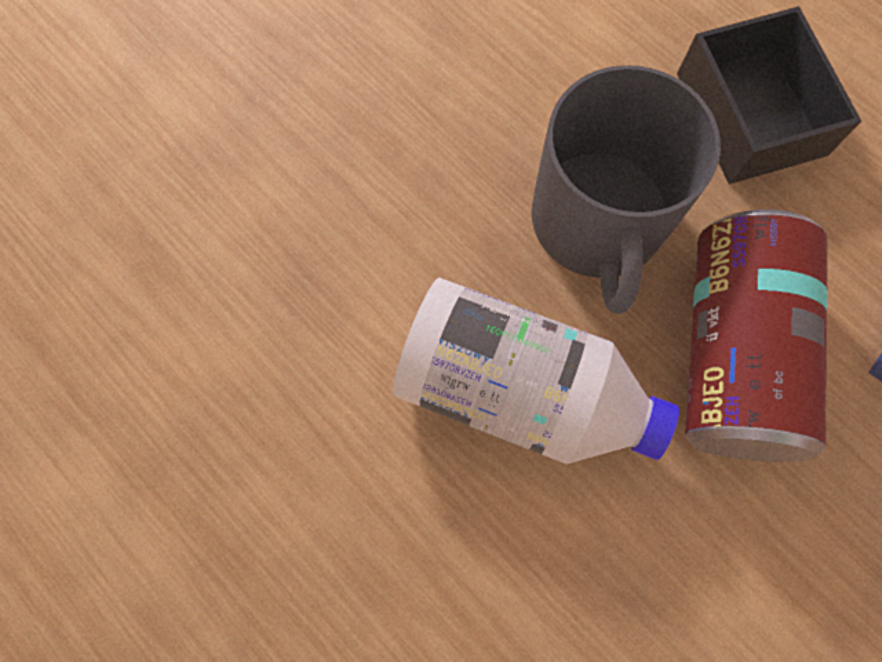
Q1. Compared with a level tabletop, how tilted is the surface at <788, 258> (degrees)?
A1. About 3°.

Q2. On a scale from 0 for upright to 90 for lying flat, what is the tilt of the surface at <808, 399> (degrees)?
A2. About 65°.

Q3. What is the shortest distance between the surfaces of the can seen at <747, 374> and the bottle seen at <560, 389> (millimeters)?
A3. About 8 millimeters.

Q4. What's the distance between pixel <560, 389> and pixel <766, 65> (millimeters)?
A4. About 284 millimeters.

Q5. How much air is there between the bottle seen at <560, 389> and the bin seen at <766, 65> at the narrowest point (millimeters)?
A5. About 144 millimeters.

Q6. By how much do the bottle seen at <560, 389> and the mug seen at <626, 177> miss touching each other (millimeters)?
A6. About 16 millimeters.

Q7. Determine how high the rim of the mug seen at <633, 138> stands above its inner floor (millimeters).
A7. About 80 millimeters.

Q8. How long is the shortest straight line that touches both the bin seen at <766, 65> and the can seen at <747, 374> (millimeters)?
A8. About 48 millimeters.

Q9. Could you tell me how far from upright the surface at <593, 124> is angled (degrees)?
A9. About 1°.

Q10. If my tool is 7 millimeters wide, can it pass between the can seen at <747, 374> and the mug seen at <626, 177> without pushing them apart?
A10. Yes.

